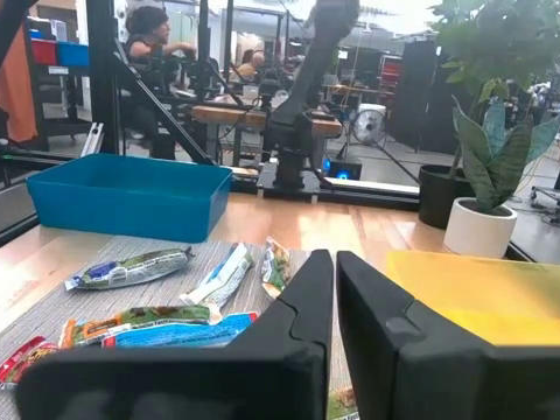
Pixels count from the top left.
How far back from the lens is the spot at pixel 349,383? 11.9 inches.
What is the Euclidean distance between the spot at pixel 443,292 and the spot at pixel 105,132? 26.4 inches.
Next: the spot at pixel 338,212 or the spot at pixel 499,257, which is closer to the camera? The spot at pixel 499,257.
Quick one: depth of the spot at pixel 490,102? 22.7 inches.
